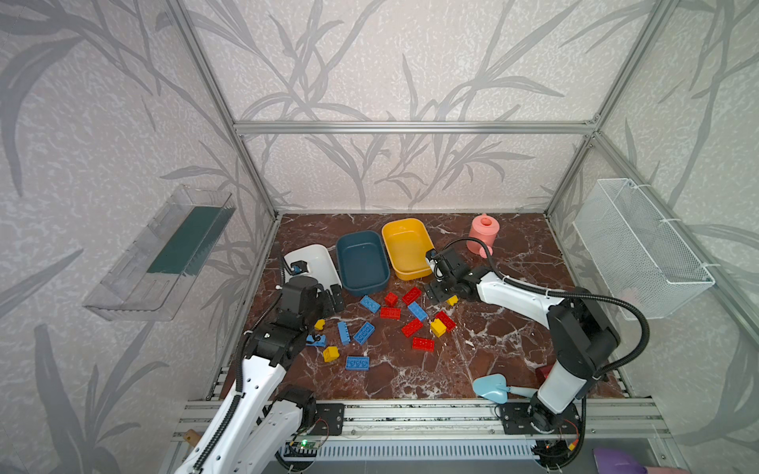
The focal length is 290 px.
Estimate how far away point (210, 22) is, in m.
0.750
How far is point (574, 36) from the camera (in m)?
0.787
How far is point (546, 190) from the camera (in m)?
1.195
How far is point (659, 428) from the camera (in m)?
0.746
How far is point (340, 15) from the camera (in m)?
0.748
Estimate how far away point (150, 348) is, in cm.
66.8
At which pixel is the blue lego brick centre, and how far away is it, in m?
(421, 315), 0.916 m
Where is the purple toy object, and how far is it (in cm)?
(607, 461), 68.4 cm
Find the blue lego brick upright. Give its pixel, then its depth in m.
(342, 327), 0.889 m
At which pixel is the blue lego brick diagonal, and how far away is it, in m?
(364, 332), 0.881 m
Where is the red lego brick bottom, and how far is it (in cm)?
(422, 344), 86.1 cm
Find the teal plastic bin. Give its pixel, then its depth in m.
(361, 256), 1.112 m
